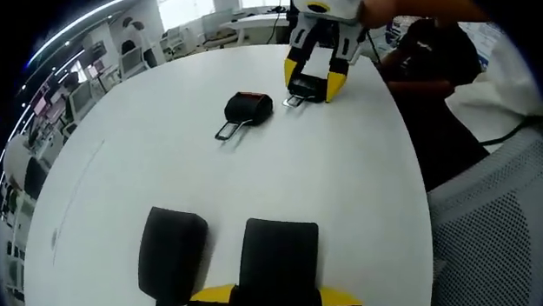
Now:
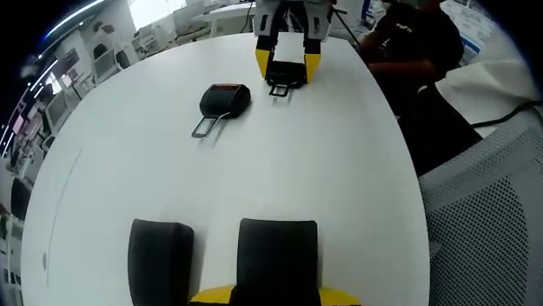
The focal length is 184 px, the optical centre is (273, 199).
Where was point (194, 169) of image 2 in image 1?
[214, 169]
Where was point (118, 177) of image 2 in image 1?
[140, 169]
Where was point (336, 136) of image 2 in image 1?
[351, 148]
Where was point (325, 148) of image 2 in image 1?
[339, 159]
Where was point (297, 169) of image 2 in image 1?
[311, 177]
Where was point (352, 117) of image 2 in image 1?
[367, 132]
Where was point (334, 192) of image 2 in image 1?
[344, 201]
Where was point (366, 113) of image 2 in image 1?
[381, 128]
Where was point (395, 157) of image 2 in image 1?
[407, 172]
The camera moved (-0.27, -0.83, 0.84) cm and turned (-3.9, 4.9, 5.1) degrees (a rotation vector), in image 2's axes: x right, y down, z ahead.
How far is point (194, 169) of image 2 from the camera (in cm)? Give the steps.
In image 1: (214, 169)
Lens distortion: too large to triangulate
Depth ~ 16.5 cm
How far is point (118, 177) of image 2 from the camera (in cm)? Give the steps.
In image 1: (140, 169)
Lens distortion: too large to triangulate
Depth ~ 16.5 cm
